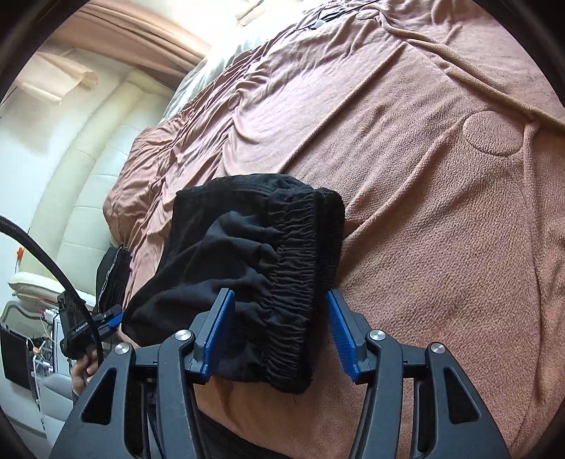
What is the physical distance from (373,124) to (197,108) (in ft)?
2.871

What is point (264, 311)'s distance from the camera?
0.396 feet

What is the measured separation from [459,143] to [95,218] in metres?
1.278

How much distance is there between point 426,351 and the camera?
0.218 feet

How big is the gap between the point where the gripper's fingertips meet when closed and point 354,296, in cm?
4.6

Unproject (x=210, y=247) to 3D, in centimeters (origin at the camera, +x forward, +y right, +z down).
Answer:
(15.8, -5.1, 0.4)

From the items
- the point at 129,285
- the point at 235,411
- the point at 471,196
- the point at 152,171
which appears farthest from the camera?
the point at 152,171

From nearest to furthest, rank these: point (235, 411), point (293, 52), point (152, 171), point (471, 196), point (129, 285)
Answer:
point (471, 196) < point (235, 411) < point (293, 52) < point (129, 285) < point (152, 171)

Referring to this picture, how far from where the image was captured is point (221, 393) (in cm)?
17.4

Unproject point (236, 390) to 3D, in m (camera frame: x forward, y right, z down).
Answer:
(0.167, -0.041, 0.134)

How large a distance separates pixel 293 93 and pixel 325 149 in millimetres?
192

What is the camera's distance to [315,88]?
27.6 cm

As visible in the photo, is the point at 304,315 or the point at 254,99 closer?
the point at 304,315

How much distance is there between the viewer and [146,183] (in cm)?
72.7

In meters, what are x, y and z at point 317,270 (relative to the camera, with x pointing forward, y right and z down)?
(0.120, 0.020, 0.016)

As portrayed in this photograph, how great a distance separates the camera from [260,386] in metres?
0.154

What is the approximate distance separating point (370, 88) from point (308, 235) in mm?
202

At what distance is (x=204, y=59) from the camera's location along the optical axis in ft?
3.105

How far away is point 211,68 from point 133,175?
597mm

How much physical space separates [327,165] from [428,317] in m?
0.152

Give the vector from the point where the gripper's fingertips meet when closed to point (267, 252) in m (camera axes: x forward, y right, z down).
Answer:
(0.002, -0.009, -0.030)

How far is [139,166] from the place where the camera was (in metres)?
0.777

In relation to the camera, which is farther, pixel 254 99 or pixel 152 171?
pixel 152 171

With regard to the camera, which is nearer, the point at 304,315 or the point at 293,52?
the point at 304,315

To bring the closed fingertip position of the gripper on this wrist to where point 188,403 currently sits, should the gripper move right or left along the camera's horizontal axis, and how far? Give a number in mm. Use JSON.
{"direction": "left", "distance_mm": 27}

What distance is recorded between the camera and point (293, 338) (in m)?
0.105

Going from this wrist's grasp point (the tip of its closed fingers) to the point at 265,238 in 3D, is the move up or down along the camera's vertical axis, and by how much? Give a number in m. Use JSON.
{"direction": "up", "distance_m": 0.038}
